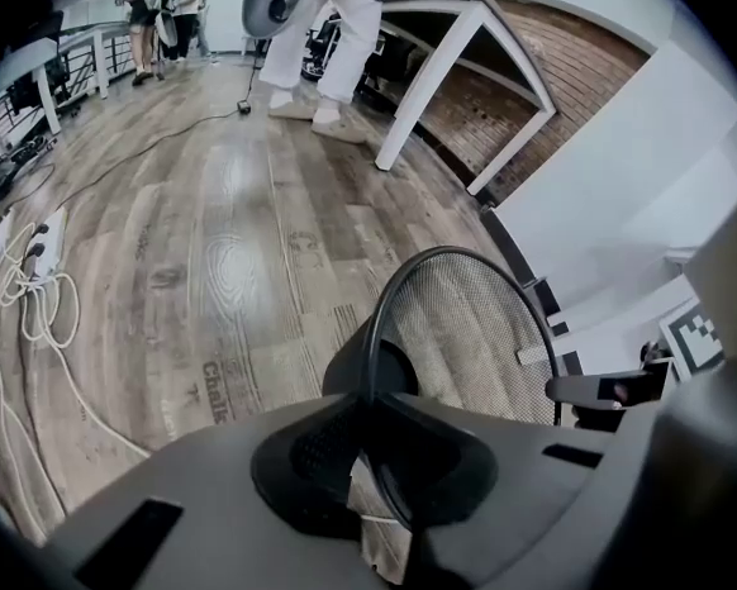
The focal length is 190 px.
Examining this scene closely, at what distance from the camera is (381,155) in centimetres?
68.4

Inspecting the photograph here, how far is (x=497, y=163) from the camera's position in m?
0.881

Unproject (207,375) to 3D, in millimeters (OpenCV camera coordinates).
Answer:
(-259, 128, 235)

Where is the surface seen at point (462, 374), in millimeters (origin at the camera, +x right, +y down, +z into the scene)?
(240, 199, 434)

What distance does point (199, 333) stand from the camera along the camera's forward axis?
25.6cm

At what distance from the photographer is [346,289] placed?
0.410 m

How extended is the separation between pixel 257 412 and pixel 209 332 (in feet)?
0.514

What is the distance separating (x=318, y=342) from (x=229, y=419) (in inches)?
7.80

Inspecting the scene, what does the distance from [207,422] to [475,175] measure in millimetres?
1621

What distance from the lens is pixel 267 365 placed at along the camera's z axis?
0.933 ft

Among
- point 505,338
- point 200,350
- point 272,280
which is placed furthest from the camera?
point 505,338

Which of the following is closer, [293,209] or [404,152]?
[293,209]

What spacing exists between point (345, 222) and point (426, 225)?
318mm

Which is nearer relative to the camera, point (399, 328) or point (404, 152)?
point (399, 328)

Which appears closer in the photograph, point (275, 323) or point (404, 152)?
point (275, 323)

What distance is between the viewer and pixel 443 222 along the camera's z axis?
73.0cm

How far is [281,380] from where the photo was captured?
0.929ft

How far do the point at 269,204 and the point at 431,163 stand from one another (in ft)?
3.606

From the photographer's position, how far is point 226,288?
1.009 ft

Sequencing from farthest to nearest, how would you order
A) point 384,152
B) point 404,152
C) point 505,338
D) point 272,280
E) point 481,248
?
point 404,152 → point 481,248 → point 384,152 → point 505,338 → point 272,280

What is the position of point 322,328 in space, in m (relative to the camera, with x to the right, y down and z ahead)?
(-0.088, 0.064, 0.352)

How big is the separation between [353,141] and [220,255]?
31.55 inches

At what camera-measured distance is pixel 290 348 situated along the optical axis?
312 mm
